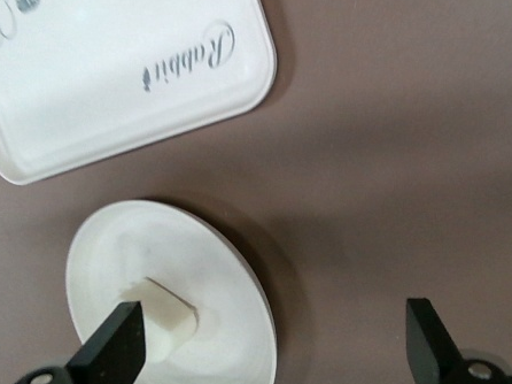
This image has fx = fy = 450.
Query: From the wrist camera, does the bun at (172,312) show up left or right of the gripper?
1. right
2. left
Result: 2. left
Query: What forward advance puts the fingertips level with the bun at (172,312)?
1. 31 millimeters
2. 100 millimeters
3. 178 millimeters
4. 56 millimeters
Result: 3. 178 millimeters
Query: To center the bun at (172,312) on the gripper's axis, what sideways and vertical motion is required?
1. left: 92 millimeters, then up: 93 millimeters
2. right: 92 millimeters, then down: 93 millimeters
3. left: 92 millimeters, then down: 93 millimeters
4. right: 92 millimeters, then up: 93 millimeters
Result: 3. left: 92 millimeters, then down: 93 millimeters
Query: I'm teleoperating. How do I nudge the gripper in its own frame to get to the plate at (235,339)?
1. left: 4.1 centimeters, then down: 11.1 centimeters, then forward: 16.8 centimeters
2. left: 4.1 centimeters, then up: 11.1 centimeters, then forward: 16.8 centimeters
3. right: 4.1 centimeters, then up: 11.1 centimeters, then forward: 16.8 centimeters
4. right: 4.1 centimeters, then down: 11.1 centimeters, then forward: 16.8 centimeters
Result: 1. left: 4.1 centimeters, then down: 11.1 centimeters, then forward: 16.8 centimeters
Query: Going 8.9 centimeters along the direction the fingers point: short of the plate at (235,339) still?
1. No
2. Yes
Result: 2. Yes
